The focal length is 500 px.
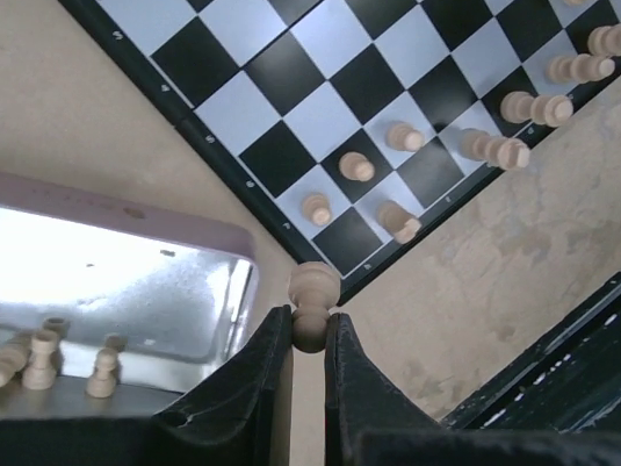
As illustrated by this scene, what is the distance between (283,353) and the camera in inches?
4.23

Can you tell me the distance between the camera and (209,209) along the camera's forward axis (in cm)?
29.6

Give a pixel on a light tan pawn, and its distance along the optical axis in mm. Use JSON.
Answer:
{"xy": [313, 293], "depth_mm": 149}

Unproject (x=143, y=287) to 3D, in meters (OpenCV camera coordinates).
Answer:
(-0.098, 0.032, 0.301)

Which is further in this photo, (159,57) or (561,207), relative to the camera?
(561,207)

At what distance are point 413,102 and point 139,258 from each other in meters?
0.18

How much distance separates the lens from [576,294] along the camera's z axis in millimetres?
354

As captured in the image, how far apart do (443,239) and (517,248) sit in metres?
0.06

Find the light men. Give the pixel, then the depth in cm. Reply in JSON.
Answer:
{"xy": [536, 107], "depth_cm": 25.4}

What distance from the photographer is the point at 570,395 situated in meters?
0.37

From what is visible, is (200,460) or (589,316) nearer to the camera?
(200,460)

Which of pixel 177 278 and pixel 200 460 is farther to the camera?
pixel 177 278

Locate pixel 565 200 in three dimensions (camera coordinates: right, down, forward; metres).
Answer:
(0.174, -0.022, 0.330)

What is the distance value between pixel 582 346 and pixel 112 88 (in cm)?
36.1

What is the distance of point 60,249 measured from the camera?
0.29m

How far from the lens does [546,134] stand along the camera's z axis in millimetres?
297

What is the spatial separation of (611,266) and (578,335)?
0.06 metres

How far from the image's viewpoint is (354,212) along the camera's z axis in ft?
0.96

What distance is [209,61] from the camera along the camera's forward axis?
0.26m
